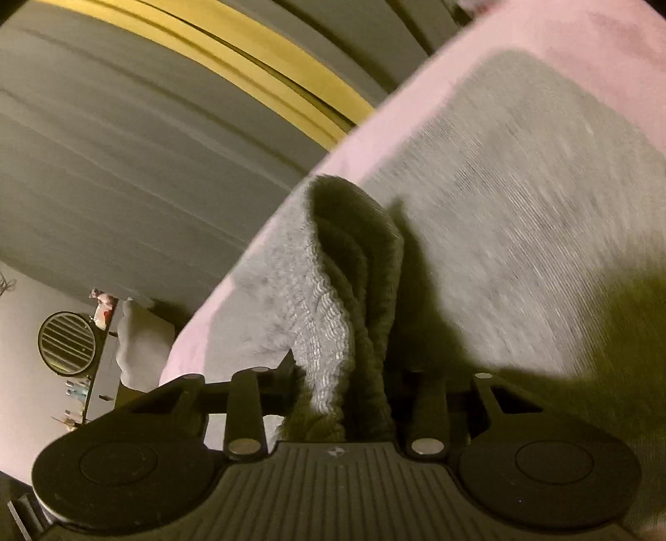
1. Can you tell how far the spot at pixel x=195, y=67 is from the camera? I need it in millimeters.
Around 819 millimeters
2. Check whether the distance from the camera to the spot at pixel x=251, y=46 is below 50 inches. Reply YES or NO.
YES
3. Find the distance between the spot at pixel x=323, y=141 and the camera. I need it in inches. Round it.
Around 43 inches
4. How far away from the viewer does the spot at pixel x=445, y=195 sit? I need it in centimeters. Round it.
Around 16 centimeters
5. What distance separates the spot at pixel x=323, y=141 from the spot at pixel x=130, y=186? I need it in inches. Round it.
Around 35 inches
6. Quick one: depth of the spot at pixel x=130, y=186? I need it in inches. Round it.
Around 45 inches
